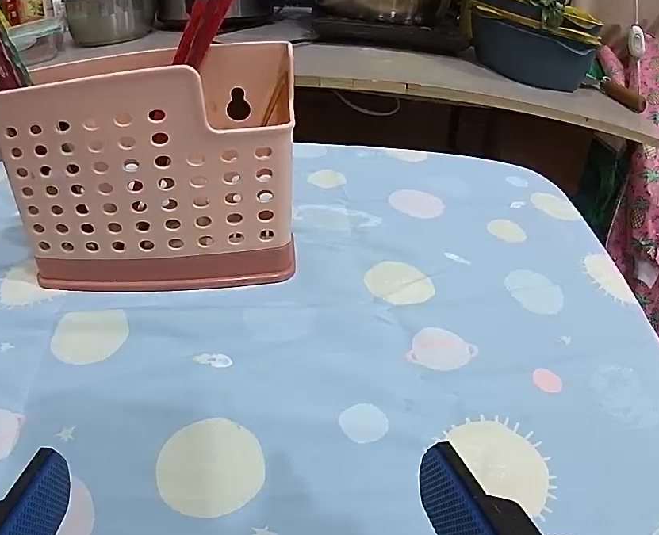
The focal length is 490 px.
Depth-wise, which is further back, the surface at (x=101, y=443) or the surface at (x=50, y=350)?
(a) the surface at (x=50, y=350)
(b) the surface at (x=101, y=443)
Answer:
a
Camera distance of the surface at (x=146, y=283)?
(a) 31 cm
(b) 11 cm
(c) 19 cm
(d) 7 cm
Answer:
a
Estimate the distance between the camera and the surface at (x=651, y=264).
(a) 79 cm
(b) 126 cm
Answer:
a
Work out how far the surface at (x=116, y=396) is from the camera's viewpoint.
(a) 9 cm
(b) 39 cm
(c) 24 cm
(d) 15 cm
Answer:
c
Which is at a greater distance from the camera, the surface at (x=546, y=2) or the surface at (x=277, y=36)?
(a) the surface at (x=277, y=36)
(b) the surface at (x=546, y=2)
Answer:
a
how far between the surface at (x=50, y=350) and the surface at (x=651, y=264)
(a) 54 cm
(b) 95 cm
Answer:
b
Kindly provide the distance between the surface at (x=101, y=443) and the surface at (x=546, y=2).
(a) 52 cm
(b) 78 cm
Answer:
b
For the log: distance between the surface at (x=277, y=36) and the surface at (x=116, y=396)?
(a) 78 cm
(b) 109 cm
(c) 153 cm
(d) 56 cm
Answer:
a
